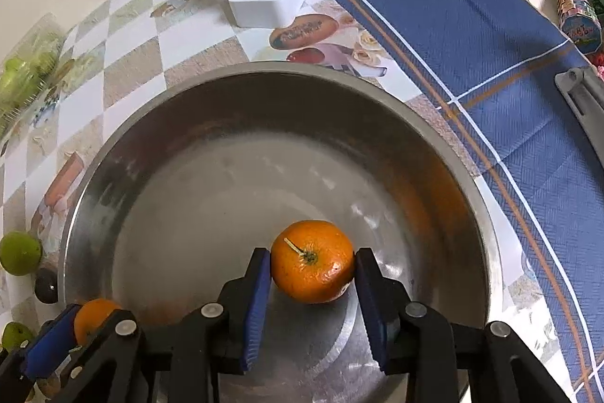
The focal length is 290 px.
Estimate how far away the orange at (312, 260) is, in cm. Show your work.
Actual span: about 3.4 cm
Edge pixels: (312, 220), (312, 302)
Span in the image = 302 - 220 = 82 px
Distance = focal length * actual span / span in the image = 290 * 3.4 / 82 = 12.0 cm
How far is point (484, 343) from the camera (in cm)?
6.1
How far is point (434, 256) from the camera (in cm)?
12.5
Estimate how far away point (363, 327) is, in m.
0.126
